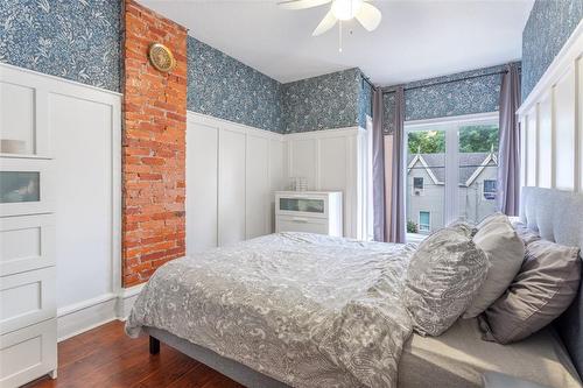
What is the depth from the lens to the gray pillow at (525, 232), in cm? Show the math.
Edge pixels: (515, 221), (529, 243)
Real size across the view ≈ 15.2 cm
Size in the image = √((529 − 515)² + (243 − 221)²) = 26 px
Focal length ≈ 290 px
Depth = focal length × real size / size in the image = 290 × 15.2 / 26 = 169.5 cm
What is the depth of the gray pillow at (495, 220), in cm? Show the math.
Edge pixels: (475, 226), (509, 219)
Real size across the view ≈ 20.0 cm
Size in the image = √((509 − 475)² + (226 − 219)²) = 35 px
Depth = focal length × real size / size in the image = 290 × 20.0 / 35 = 165.7 cm
